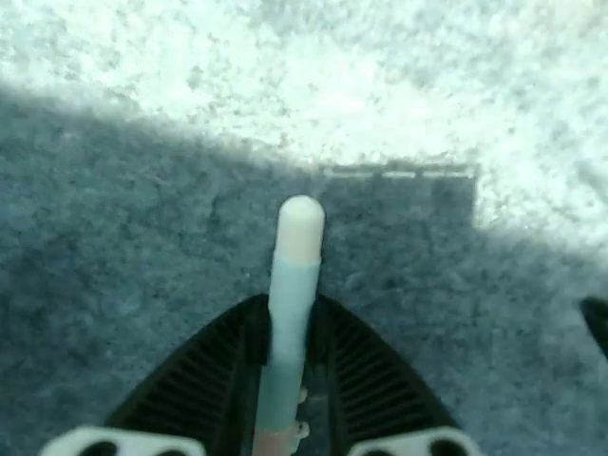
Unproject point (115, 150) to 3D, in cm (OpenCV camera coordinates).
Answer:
(-4.7, -1.9, 10.2)

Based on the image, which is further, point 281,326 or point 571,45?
point 281,326

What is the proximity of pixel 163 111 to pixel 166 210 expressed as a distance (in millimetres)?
25

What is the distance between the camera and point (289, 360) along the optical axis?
0.382 feet

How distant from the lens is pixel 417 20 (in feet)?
0.296

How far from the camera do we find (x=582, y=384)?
5.16 inches

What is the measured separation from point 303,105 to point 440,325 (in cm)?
7.2

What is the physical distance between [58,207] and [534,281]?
12.6cm

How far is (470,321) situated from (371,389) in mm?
46

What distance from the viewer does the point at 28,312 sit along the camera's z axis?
0.122 meters

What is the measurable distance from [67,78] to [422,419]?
0.341ft

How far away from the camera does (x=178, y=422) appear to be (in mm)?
80

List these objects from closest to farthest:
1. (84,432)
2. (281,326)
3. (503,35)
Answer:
(84,432) → (503,35) → (281,326)

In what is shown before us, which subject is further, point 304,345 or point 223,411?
point 304,345

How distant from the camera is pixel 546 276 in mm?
115

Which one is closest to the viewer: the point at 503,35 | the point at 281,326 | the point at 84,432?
the point at 84,432

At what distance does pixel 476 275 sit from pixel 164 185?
8.4 cm

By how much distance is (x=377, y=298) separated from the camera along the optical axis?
0.119 meters

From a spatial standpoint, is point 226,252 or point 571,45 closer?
point 571,45

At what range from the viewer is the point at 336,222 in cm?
10.9

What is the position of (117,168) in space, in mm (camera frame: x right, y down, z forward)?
(-48, -15, 104)

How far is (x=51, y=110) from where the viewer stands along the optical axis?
9.9 centimetres

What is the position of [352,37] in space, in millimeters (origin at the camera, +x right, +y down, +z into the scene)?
(8, -41, 92)
